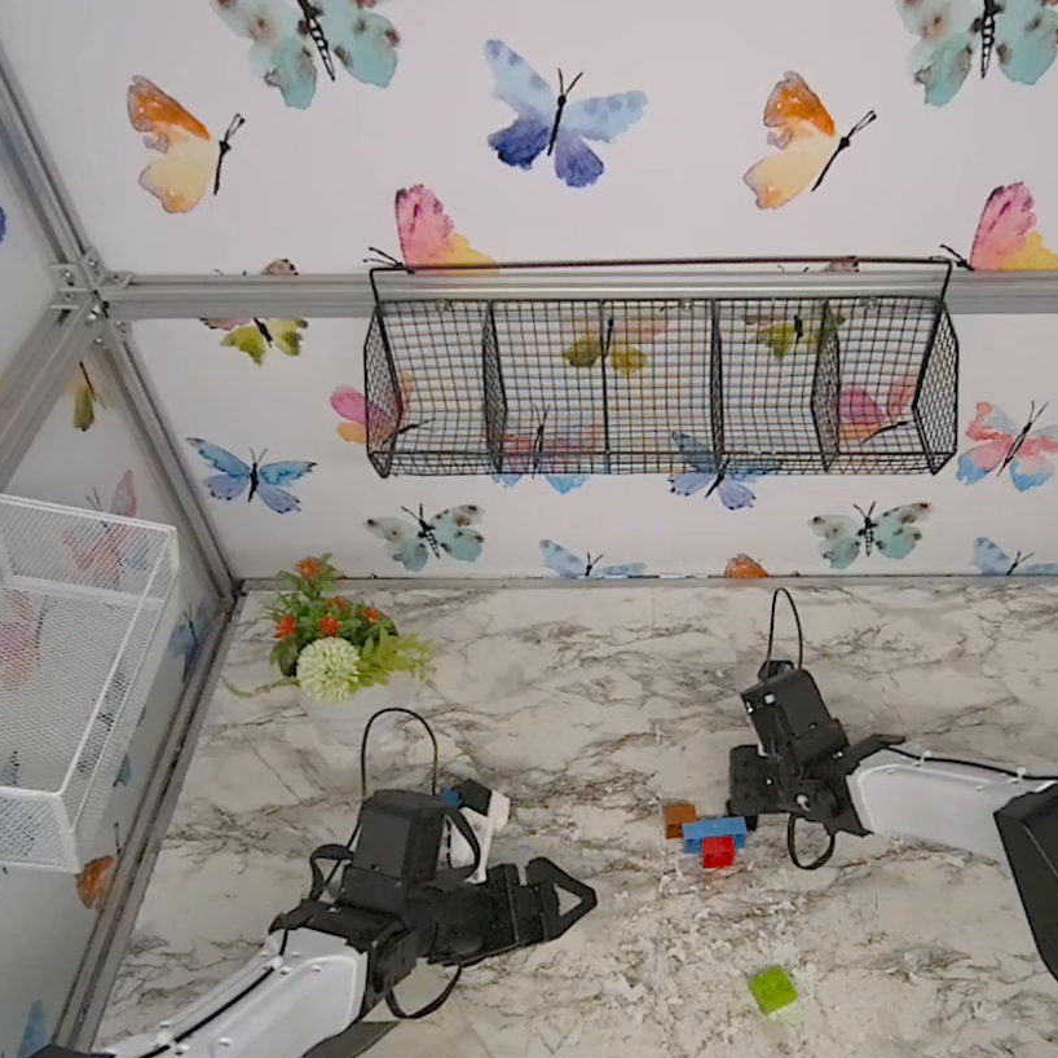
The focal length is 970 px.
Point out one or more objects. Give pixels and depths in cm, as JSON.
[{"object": "green lego brick", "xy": [774, 990], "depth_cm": 89.1}, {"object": "black wire basket", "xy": [523, 365], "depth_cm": 99.9}, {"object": "flower plant white pot", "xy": [347, 660], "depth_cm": 94.0}, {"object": "white mesh basket", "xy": [13, 668], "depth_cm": 88.8}]
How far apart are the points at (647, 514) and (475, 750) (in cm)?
36.3
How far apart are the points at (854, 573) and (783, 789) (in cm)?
50.0
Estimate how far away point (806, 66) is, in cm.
82.5
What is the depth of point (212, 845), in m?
1.003
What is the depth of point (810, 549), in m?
1.244
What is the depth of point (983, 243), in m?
0.939
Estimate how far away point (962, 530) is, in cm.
120.9
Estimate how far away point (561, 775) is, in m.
1.057
